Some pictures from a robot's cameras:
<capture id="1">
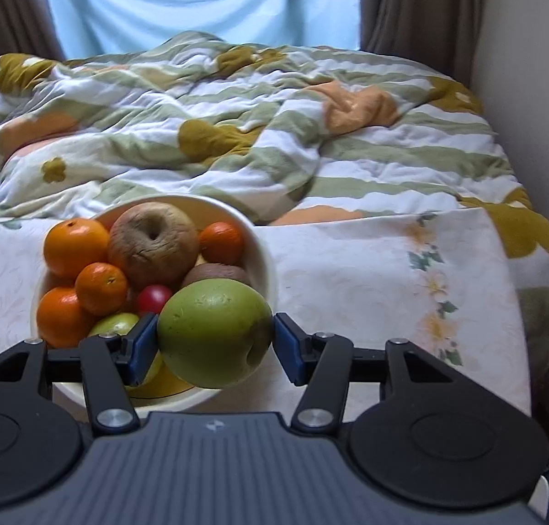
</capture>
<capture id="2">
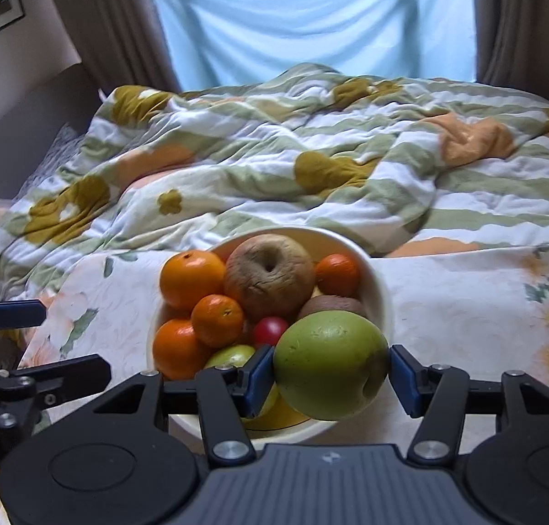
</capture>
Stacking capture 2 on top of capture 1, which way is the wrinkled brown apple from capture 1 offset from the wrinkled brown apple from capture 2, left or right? left
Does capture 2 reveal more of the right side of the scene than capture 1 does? no
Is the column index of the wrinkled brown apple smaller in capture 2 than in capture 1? no
